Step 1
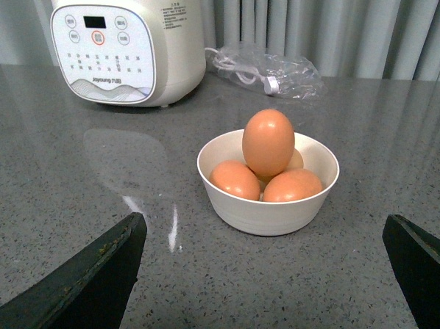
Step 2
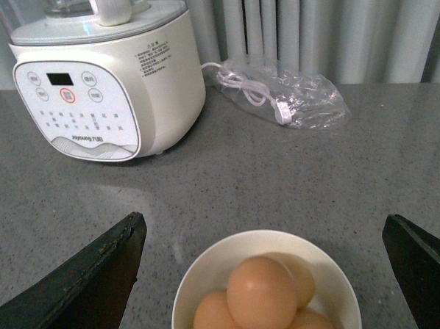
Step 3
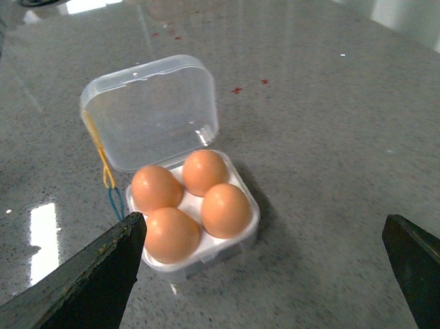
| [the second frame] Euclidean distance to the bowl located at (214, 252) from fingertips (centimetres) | 13.7 |
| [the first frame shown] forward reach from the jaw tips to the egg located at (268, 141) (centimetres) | 12.8 |
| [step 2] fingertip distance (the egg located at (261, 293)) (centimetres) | 8.3 |
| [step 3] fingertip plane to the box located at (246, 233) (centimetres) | 9.5 |
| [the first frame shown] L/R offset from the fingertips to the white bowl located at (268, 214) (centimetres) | 1.6 right |
